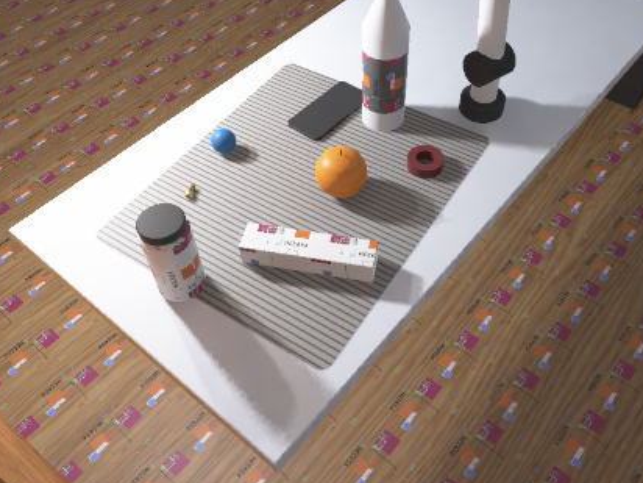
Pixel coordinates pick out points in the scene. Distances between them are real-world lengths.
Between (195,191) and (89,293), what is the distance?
233 millimetres

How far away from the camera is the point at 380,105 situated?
108.4 centimetres

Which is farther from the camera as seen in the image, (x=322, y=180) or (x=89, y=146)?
(x=89, y=146)

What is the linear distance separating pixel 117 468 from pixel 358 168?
1116mm

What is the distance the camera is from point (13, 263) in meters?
2.088

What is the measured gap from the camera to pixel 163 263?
0.846 metres

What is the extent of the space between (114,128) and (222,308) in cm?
177.3

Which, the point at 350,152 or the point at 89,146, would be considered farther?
the point at 89,146

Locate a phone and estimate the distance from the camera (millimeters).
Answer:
(328, 111), 1155 millimeters

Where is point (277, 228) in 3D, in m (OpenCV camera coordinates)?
(-0.065, -0.019, 0.951)

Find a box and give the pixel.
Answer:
(309, 252)

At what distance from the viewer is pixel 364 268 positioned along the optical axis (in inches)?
35.65

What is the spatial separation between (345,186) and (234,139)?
0.229m

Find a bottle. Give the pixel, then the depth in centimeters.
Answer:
[384,52], 100.0 centimeters

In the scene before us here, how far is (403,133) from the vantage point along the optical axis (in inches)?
44.19

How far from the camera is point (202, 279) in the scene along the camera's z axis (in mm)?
917

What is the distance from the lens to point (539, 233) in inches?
81.36

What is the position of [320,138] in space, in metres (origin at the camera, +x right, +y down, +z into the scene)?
(-0.001, -0.179, 1.116)

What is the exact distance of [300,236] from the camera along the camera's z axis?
94.0 cm
